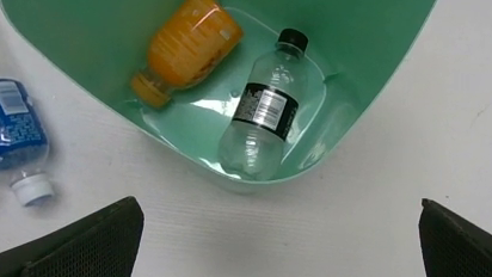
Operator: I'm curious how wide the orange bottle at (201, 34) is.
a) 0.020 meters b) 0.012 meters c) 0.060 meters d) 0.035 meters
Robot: c
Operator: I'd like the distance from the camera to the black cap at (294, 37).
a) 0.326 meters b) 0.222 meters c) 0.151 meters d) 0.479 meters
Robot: d
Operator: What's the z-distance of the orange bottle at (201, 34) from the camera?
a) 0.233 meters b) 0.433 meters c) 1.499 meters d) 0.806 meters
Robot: b
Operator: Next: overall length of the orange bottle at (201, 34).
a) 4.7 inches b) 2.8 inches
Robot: a
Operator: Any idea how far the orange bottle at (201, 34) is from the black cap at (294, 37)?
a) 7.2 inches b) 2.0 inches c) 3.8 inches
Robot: c
